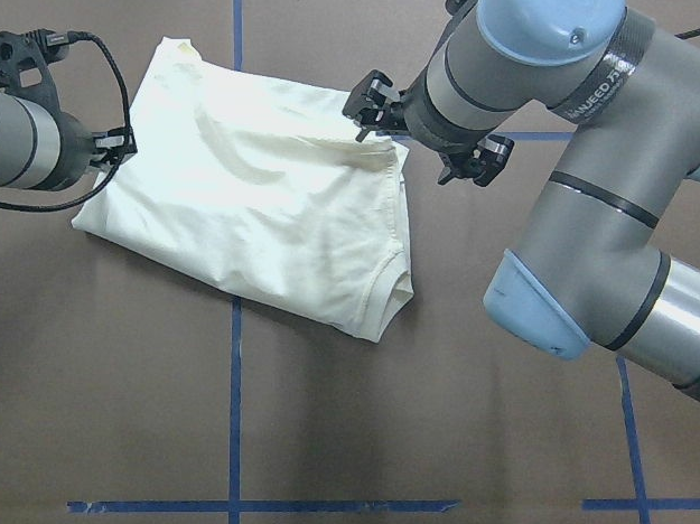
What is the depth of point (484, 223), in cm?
86.1
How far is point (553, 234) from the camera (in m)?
0.514
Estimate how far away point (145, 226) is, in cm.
82.5
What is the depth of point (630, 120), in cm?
49.7
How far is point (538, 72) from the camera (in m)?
0.500
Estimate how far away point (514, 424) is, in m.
0.789
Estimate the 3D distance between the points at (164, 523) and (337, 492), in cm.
17.0
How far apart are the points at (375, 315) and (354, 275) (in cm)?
4.8
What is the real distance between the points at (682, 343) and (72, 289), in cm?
57.4
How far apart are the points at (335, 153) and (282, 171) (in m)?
0.061
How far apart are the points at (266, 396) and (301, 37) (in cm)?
43.2
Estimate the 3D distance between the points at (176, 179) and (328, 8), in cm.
30.4
